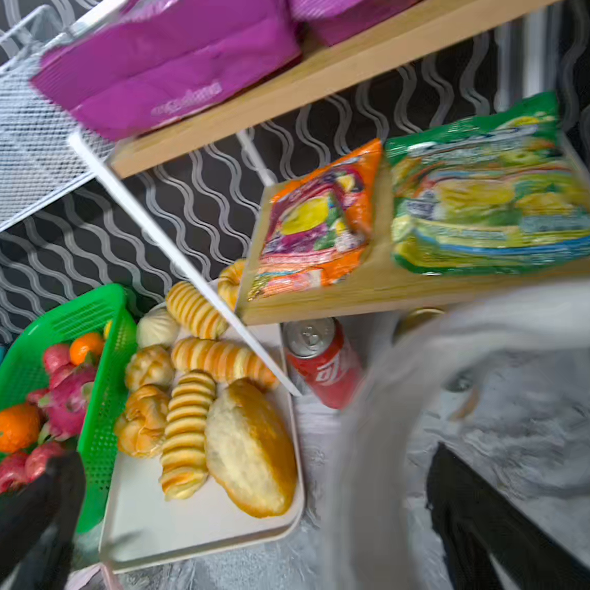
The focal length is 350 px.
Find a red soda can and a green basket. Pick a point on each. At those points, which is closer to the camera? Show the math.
Red soda can: at (324, 361), depth ≈ 33.1 cm
Green basket: at (88, 312), depth ≈ 64.6 cm
Compare the depths: 33.1 < 64.6
Answer: red soda can
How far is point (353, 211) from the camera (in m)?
0.301
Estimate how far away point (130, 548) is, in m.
0.410
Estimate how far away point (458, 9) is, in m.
0.137
